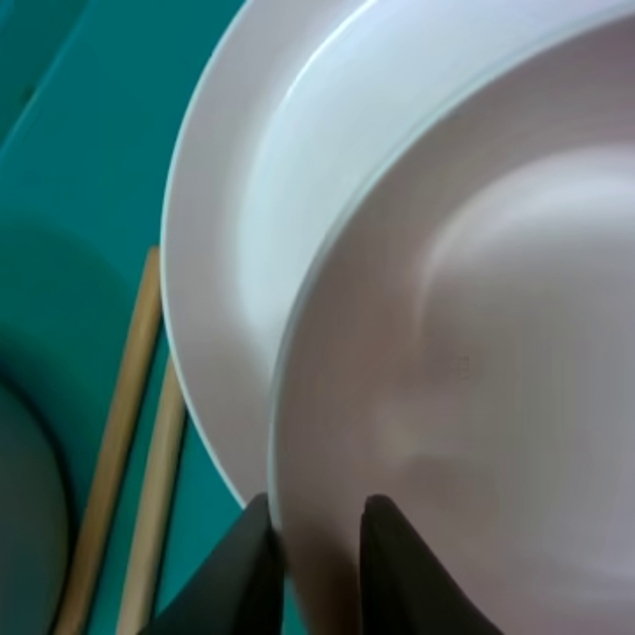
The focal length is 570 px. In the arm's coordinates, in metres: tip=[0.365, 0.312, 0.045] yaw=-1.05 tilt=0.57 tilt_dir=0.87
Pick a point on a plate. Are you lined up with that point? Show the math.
Plate: at (581, 367)
Spot straight below the gripper: (318, 525)
Offset right in the image ≈ 0.049 m
Offset up in the image ≈ 0.026 m
Image right, in the arm's axes = (cos(yaw), sin(yaw)) = (cos(-1.05), sin(-1.05)) = (0.498, -0.867)
Image up, in the arm's axes = (-sin(yaw), cos(yaw)) = (0.867, 0.498)
Move = offset right × image right + offset up × image up = 0.049 × (0.498, -0.867) + 0.026 × (0.867, 0.498) = (0.047, -0.030) m
New position = tip + move = (0.365, 0.312) + (0.047, -0.030) = (0.412, 0.282) m
Length of the move = √(0.047² + (-0.030)²) = 0.056 m
Lined up (within 0.02 m)? 0.056 ≥ 0.02, so no
